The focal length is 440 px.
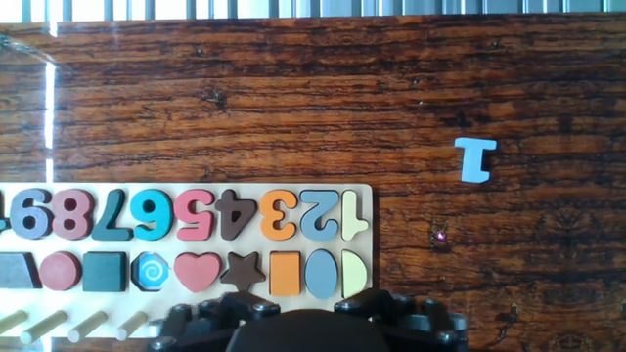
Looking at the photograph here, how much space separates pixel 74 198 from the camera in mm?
409

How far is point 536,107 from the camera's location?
1.398 feet

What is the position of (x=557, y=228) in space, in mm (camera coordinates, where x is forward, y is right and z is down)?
(424, 230, 54)

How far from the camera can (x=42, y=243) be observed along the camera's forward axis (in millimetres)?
414

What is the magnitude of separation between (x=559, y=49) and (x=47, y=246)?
0.520 meters

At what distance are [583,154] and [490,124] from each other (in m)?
0.093

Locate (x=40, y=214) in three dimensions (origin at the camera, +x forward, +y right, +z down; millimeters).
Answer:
(409, -254, 39)

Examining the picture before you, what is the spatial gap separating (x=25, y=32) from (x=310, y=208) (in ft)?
1.056

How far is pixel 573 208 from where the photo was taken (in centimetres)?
42.4

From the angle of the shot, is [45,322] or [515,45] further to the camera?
[515,45]

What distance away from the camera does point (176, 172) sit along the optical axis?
425 millimetres

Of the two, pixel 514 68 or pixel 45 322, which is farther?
pixel 514 68

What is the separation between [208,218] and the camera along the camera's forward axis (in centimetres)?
40.8

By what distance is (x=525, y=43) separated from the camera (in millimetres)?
427

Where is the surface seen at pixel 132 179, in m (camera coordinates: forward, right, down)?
(0.424, -0.176, 0.007)

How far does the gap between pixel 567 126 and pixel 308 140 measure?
0.816 ft

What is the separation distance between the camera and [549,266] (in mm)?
424

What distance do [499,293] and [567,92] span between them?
204 millimetres

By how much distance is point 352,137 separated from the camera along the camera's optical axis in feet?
1.395

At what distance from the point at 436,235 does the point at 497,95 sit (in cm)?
14.6
